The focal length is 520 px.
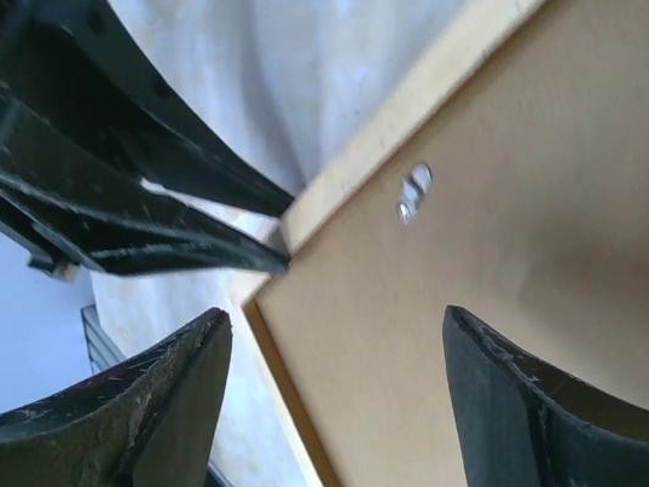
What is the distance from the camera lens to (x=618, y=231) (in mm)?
127

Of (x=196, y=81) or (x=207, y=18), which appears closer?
(x=207, y=18)

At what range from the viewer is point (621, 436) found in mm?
61

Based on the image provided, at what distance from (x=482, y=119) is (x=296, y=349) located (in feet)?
0.52

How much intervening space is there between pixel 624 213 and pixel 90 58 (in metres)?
0.16

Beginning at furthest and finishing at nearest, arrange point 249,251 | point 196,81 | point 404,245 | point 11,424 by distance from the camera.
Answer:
1. point 196,81
2. point 249,251
3. point 404,245
4. point 11,424

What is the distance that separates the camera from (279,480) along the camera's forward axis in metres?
0.34

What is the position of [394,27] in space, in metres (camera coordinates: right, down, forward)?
(0.024, -0.074, 0.177)

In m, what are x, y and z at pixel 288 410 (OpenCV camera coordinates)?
(-0.018, 0.087, 0.272)

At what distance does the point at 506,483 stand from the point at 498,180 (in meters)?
0.09

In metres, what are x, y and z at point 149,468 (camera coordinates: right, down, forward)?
(-0.029, 0.038, 0.088)

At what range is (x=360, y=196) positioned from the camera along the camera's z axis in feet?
0.66

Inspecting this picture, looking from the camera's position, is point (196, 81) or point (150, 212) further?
point (196, 81)

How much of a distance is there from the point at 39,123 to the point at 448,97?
12.1 centimetres

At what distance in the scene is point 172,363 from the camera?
0.10 m

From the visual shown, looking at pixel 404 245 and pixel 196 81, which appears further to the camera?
pixel 196 81

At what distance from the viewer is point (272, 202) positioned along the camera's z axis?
22.3cm

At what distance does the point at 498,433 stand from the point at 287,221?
147 mm

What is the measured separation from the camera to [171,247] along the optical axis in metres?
0.21

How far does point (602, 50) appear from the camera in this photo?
0.12 meters

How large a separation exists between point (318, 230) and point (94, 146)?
0.09m

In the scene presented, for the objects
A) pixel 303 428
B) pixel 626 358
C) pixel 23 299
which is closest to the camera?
pixel 626 358

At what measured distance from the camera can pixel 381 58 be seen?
185 millimetres
